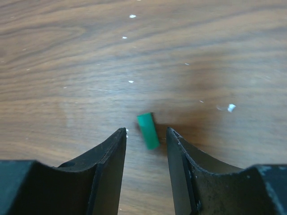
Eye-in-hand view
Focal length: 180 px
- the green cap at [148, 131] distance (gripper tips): 0.6 cm
